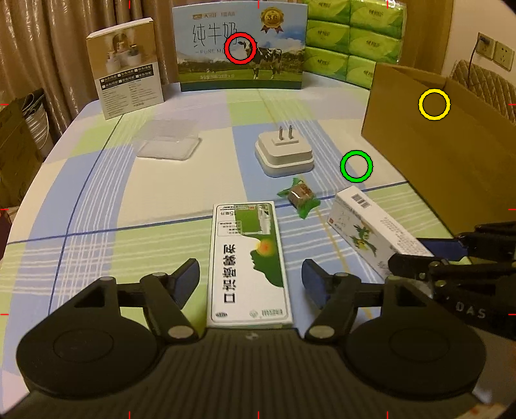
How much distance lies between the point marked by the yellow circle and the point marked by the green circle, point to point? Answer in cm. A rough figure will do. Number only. 14
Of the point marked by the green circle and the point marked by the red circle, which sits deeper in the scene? point marked by the red circle
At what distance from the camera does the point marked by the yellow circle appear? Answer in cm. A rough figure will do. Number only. 19
